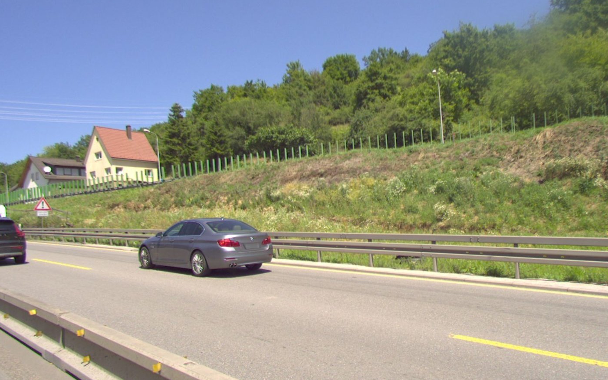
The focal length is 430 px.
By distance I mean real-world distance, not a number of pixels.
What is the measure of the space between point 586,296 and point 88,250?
2232 cm

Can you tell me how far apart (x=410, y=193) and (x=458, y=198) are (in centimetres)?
310

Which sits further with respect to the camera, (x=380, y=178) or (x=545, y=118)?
(x=545, y=118)

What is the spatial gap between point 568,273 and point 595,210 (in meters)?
7.75

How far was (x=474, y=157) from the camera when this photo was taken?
23.3 meters

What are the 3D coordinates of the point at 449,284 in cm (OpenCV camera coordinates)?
(297, 187, 853)

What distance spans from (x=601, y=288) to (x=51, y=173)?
87.3m

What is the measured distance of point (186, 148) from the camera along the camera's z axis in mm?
70903

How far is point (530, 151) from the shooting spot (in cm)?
2142

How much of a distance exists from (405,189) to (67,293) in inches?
661

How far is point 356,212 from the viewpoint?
2270 centimetres

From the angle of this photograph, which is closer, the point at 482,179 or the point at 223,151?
the point at 482,179

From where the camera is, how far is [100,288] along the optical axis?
9605 millimetres

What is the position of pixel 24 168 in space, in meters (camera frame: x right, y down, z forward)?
(-49.89, -3.51, 82.26)

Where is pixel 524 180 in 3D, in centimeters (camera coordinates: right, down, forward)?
(985, -42, 1870)

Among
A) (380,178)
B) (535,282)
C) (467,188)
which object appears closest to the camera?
(535,282)

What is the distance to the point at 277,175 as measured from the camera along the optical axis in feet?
102

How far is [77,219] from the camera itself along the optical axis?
3748 centimetres

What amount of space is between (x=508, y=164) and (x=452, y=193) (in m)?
4.06

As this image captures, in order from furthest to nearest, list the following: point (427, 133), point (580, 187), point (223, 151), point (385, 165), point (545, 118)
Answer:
1. point (223, 151)
2. point (427, 133)
3. point (545, 118)
4. point (385, 165)
5. point (580, 187)

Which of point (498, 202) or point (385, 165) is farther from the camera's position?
point (385, 165)

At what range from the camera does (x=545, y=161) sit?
2015cm

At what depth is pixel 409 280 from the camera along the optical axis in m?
9.22
